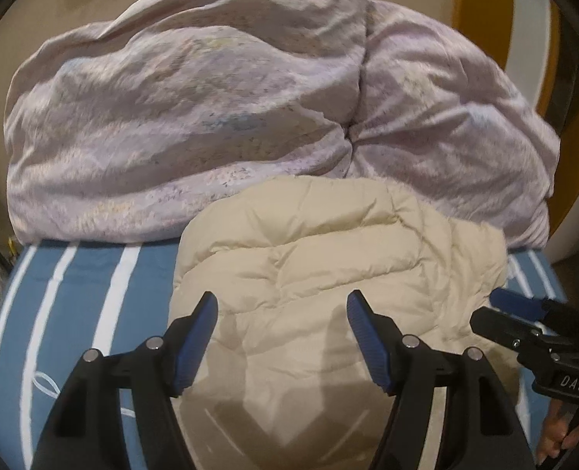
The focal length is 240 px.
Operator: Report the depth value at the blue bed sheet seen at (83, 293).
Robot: 218 mm
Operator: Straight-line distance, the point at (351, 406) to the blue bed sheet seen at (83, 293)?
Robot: 326 mm
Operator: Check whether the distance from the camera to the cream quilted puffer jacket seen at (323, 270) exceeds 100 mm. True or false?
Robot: true
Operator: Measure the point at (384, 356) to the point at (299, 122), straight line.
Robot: 237 mm
